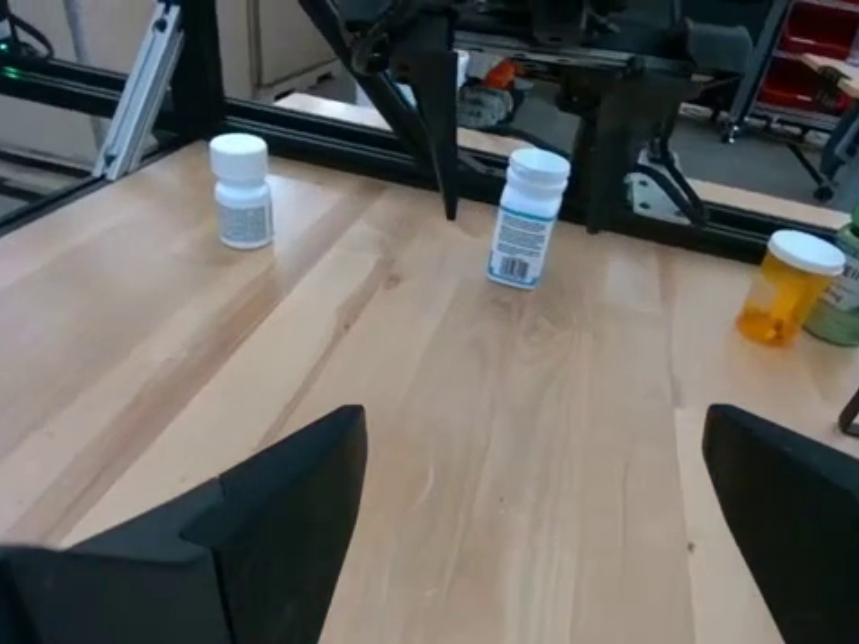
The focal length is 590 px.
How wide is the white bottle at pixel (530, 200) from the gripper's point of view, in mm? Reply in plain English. In reality, the white bottle at pixel (530, 200) is 35 millimetres wide.
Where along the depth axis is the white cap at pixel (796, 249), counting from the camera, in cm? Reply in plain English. Measured from the camera, the white cap at pixel (796, 249) is 36.1 centimetres away.
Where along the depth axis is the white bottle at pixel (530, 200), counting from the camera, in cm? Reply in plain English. The estimated depth of the white bottle at pixel (530, 200) from the camera is 36.2 centimetres.
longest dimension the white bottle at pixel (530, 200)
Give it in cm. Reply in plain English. At its longest, the white bottle at pixel (530, 200) measures roughly 8.8 centimetres.
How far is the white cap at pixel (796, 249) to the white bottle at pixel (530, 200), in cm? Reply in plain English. Measured point to point, the white cap at pixel (796, 249) and the white bottle at pixel (530, 200) are 16.8 centimetres apart.
